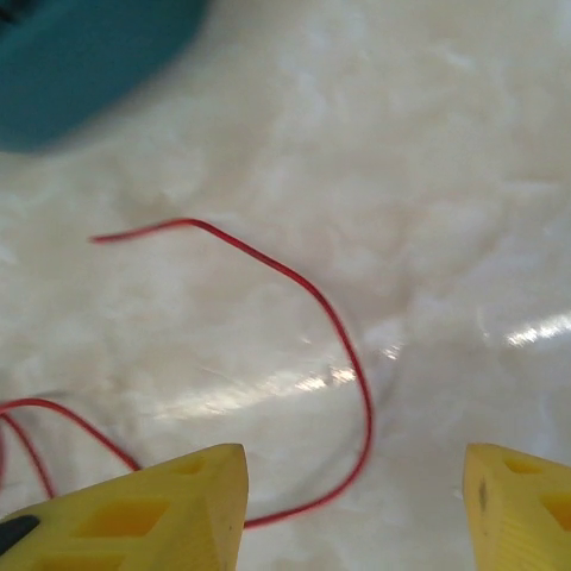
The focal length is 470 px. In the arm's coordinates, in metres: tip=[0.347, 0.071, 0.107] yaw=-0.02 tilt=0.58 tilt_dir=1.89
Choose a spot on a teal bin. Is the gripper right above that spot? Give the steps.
Teal bin: at (55, 62)
Going straight down, the gripper lands at: (405, 399)
Error right in the image ≈ -0.122 m
Error up in the image ≈ 0.127 m
Image right, in the arm's axes = (cos(yaw), sin(yaw)) = (cos(-0.02), sin(-0.02)) = (1.000, -0.020)
Image up, in the arm's axes = (-sin(yaw), cos(yaw)) = (0.020, 1.000)
Move = error right × image right + error up × image up = -0.122 × (1.000, -0.020) + 0.127 × (0.020, 1.000) = (-0.119, 0.129) m
New position = tip + move = (0.347, 0.071) + (-0.119, 0.129) = (0.228, 0.200) m
Length of the move = √((-0.119)² + 0.129²) = 0.176 m
Lined up (within 0.02 m)? 0.176 ≥ 0.02, so no
